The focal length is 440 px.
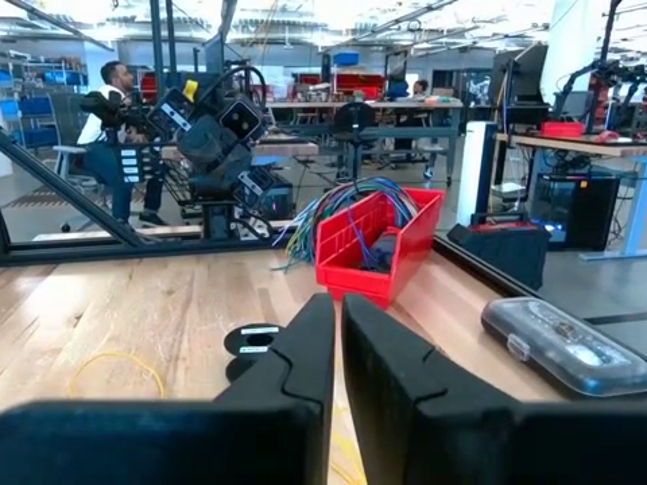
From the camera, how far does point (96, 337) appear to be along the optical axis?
453 mm

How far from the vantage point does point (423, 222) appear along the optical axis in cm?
65.2

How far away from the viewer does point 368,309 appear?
9.3cm

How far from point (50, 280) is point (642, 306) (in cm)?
264.7

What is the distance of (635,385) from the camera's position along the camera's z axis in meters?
0.369

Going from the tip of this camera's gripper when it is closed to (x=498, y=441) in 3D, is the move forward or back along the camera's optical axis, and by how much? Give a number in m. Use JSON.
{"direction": "back", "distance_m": 0.067}

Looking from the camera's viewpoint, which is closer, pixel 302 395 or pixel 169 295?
pixel 302 395

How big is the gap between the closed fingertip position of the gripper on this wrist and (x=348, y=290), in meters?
0.456

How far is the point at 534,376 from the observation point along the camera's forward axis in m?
0.412

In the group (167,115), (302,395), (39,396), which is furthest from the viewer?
(167,115)

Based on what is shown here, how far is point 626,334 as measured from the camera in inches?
80.56

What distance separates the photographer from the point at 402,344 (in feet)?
0.251

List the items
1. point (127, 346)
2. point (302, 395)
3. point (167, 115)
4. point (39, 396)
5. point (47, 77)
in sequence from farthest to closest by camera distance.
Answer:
point (47, 77) > point (167, 115) > point (127, 346) > point (39, 396) > point (302, 395)

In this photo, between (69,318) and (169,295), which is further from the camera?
(169,295)

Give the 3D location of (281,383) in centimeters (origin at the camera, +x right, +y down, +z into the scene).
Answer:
(-0.6, 2.0, 6.2)

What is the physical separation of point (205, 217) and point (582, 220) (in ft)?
10.693

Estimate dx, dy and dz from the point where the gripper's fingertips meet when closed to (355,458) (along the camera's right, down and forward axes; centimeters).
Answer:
(1.9, 13.7, 20.3)

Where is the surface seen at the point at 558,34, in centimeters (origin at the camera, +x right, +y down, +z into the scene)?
(204.8, -182.1, 387.9)

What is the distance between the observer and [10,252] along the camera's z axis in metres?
0.683

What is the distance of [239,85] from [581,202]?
3257mm

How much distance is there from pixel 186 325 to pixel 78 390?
0.435 ft

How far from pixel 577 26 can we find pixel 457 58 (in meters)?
1.167

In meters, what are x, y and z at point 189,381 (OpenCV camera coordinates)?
(-0.122, 0.127, 0.387)

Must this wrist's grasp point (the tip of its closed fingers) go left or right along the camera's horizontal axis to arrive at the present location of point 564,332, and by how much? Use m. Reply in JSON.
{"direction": "right", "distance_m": 0.225}

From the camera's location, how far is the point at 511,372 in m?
0.416

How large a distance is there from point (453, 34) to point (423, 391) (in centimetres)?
522.4
